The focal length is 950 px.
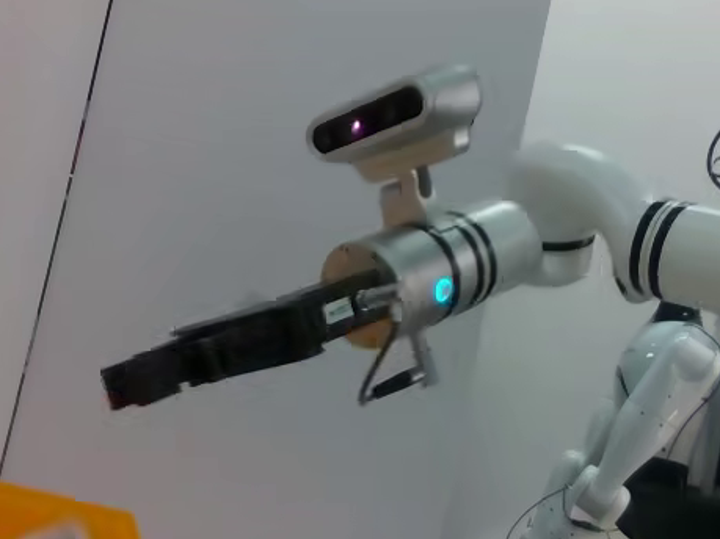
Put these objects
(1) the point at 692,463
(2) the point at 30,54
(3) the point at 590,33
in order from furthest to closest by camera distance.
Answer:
1. (3) the point at 590,33
2. (1) the point at 692,463
3. (2) the point at 30,54

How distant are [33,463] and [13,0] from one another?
396 millimetres

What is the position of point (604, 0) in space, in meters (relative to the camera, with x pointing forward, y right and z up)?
(2.260, 0.563, 0.622)

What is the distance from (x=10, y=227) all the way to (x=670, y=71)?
1.86m

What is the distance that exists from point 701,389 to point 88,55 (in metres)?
1.35

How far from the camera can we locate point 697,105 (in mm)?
2283

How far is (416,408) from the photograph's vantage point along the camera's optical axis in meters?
0.83

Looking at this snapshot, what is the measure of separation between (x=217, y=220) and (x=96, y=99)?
156 mm

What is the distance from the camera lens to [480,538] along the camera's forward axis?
7.487 feet

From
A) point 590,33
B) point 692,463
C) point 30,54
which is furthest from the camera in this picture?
point 590,33

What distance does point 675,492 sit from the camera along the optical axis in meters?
1.87

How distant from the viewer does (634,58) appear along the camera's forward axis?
2.27 m

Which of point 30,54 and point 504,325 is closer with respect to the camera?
point 30,54

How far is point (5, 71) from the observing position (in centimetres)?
70.9

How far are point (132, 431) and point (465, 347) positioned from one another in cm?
30.1

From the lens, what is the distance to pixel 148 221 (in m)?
0.85

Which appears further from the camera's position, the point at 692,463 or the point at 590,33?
the point at 590,33

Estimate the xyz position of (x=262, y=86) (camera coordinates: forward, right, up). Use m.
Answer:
(0.852, -0.087, 0.163)

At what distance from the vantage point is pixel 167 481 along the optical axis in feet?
2.72

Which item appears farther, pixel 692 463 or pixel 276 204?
pixel 692 463

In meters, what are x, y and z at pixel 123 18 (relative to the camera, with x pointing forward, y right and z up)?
(0.861, -0.214, 0.228)

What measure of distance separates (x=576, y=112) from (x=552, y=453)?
0.81 meters

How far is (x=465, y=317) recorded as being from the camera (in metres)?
0.83
